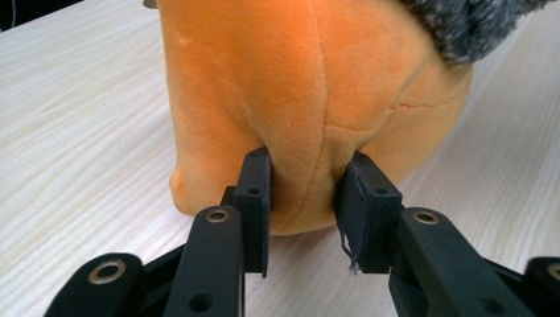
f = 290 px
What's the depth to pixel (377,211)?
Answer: 6.7 centimetres
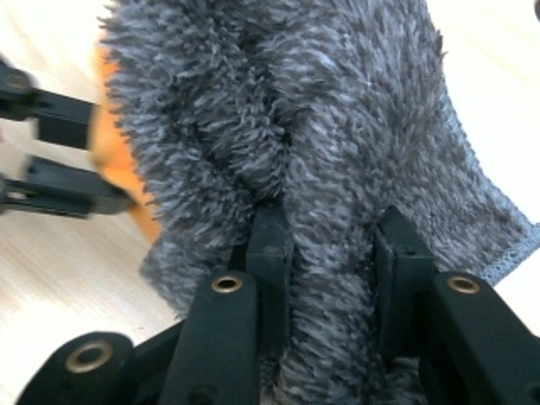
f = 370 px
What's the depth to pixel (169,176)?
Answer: 8.3 centimetres
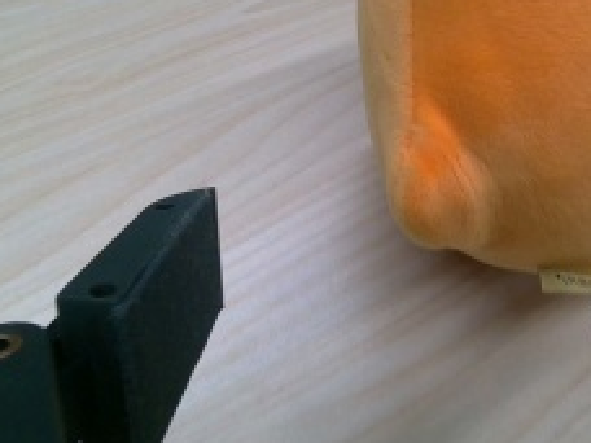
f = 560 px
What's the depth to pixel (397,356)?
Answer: 15.9 centimetres
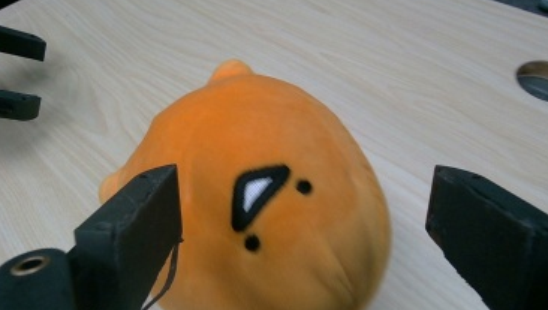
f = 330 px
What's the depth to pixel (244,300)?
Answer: 11.8 centimetres
